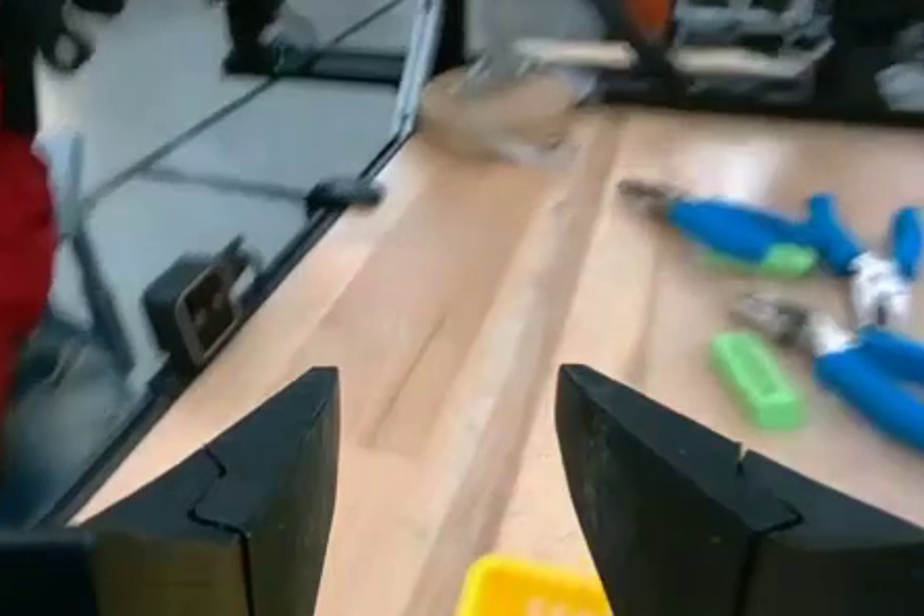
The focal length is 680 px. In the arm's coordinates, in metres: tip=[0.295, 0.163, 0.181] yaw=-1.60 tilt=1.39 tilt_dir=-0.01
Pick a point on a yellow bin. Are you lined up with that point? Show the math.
Yellow bin: at (533, 604)
Going straight down, the gripper lands: below the image
Gap right in the image ≈ 0.025 m
Gap up in the image ≈ 0.046 m
Image right, in the arm's axes = (cos(yaw), sin(yaw)) = (cos(-1.60), sin(-1.60)) = (-0.029, -1.000)
Image up, in the arm's axes = (-sin(yaw), cos(yaw)) = (1.000, -0.029)
Move = gap right × image right + gap up × image up = 0.025 × (-0.029, -1.000) + 0.046 × (1.000, -0.029) = (0.045, -0.026) m
Target = tip + move = (0.295, 0.163) + (0.045, -0.026) = (0.340, 0.137) m
Distance to move = √(0.045² + (-0.026)²) = 0.052 m
Lined up (within 0.02 m)? 0.052 ≥ 0.02, so no
